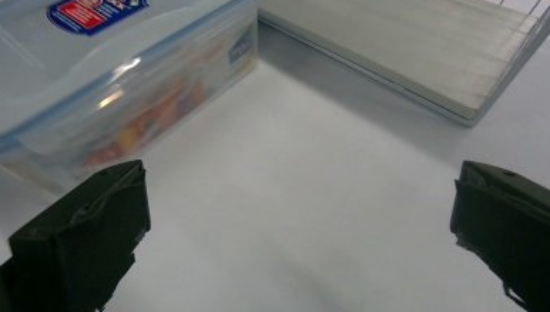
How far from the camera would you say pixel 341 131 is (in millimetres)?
222

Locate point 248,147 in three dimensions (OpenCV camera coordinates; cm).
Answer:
(-1.8, -0.6, 21.6)

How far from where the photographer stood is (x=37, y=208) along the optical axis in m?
0.193

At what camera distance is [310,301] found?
6.33 inches

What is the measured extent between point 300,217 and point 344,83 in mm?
121

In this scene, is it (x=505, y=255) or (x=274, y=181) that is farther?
(x=274, y=181)

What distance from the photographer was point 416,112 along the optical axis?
0.751 feet

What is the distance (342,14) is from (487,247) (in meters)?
0.255

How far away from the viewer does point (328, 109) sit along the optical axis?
0.769 ft

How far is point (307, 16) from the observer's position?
282 millimetres

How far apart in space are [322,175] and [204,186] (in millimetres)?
77

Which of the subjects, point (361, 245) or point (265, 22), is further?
point (265, 22)

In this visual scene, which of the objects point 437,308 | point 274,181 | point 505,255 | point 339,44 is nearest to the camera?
point 505,255

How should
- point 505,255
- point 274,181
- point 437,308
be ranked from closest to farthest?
point 505,255
point 437,308
point 274,181

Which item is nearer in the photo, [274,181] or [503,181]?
[503,181]

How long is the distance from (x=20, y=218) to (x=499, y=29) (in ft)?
1.276

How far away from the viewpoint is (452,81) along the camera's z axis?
23.0 centimetres

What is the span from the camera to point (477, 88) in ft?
0.738

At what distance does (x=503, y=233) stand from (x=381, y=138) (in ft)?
0.493

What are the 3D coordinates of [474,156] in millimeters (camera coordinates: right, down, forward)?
(133, 0, 206)

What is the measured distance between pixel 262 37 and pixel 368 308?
0.235 meters

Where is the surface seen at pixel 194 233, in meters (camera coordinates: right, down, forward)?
(-0.048, 0.045, 0.182)

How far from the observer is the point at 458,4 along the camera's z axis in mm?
288
